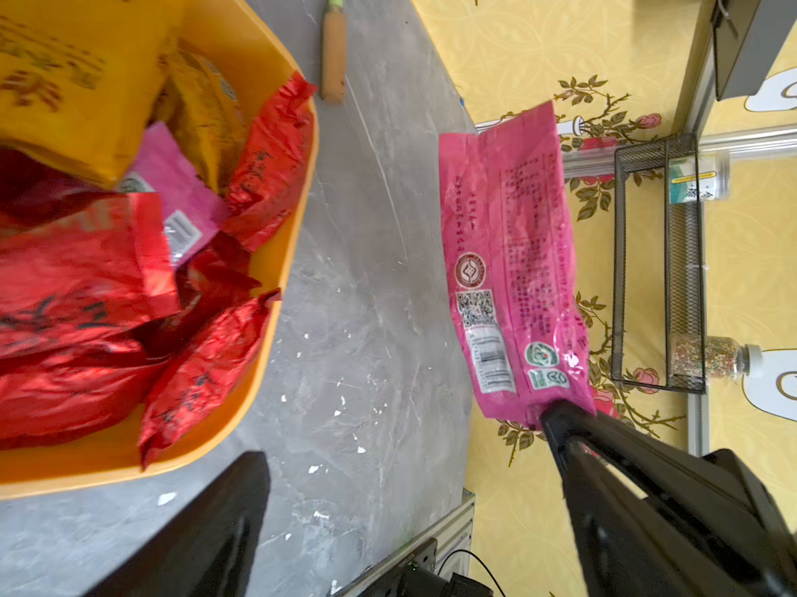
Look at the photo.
finger-to-pink tea bag at <504, 208> gap: 4 inches.
